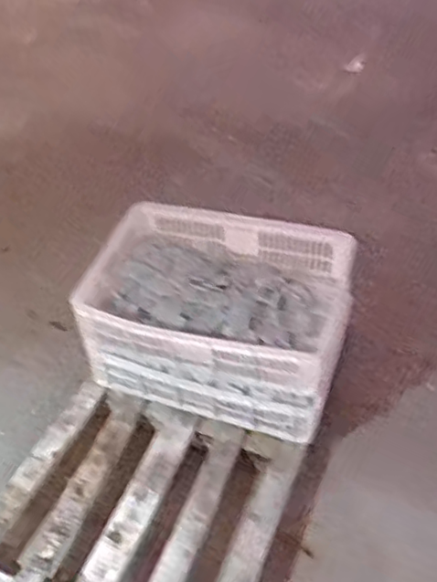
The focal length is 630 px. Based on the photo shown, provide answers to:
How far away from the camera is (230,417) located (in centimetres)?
129.0

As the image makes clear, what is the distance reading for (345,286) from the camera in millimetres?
1391

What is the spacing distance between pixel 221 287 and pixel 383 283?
0.379 meters

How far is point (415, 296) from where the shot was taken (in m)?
1.413

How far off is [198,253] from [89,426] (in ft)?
1.427

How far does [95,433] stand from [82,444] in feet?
0.113

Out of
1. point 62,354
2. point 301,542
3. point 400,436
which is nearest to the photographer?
point 301,542

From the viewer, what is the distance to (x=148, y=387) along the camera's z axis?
1317mm

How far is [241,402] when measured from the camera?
125.5cm

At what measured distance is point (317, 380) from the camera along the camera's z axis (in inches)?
45.73

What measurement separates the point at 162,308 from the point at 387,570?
0.675 m

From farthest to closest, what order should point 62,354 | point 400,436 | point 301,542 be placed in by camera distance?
point 62,354 → point 400,436 → point 301,542

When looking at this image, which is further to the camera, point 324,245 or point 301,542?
point 324,245

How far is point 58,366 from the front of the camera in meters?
1.477

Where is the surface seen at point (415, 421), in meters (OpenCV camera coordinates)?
(0.427, 0.285, 1.341)

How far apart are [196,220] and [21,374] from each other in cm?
54.7

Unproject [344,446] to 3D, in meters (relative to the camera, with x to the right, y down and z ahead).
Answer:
(0.255, 0.318, 1.258)

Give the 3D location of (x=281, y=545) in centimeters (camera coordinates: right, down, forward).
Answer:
(11.9, 48.8, 117.2)

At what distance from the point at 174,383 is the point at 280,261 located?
1.174 feet

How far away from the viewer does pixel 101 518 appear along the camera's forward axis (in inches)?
47.43

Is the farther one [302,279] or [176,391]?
[302,279]

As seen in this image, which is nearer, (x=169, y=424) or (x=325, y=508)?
(x=325, y=508)

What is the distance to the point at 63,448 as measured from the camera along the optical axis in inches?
50.35
